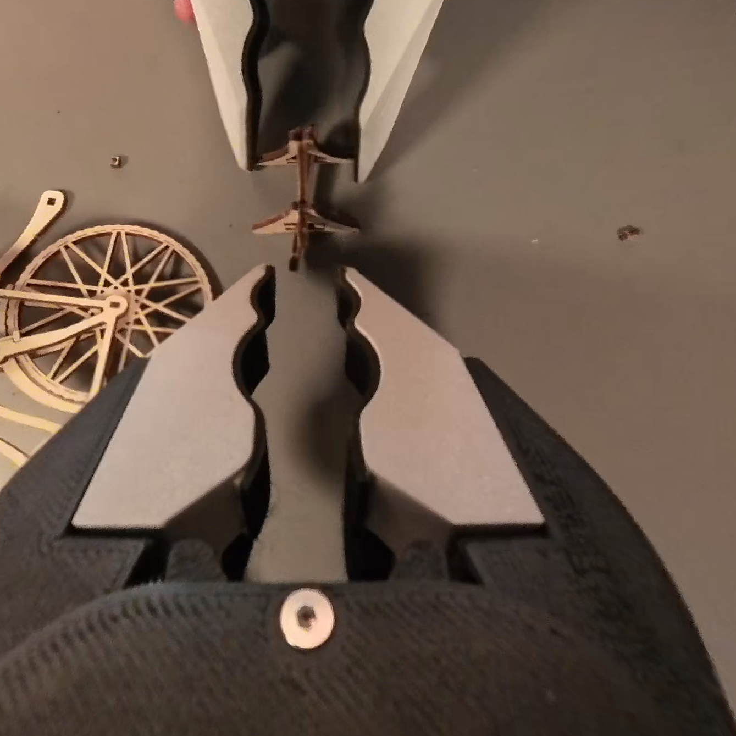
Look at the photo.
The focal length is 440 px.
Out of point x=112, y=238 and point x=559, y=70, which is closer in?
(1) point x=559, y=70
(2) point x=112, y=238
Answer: 2
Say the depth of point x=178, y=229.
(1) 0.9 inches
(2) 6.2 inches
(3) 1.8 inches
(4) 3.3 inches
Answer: 2
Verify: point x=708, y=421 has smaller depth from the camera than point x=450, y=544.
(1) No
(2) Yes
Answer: 1
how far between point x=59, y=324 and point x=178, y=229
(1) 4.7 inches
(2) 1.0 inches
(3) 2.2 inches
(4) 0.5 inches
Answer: 3
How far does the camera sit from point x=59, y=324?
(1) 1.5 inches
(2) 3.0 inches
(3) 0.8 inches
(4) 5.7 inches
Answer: 4
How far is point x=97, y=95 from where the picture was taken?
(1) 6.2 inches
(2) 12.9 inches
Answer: 1
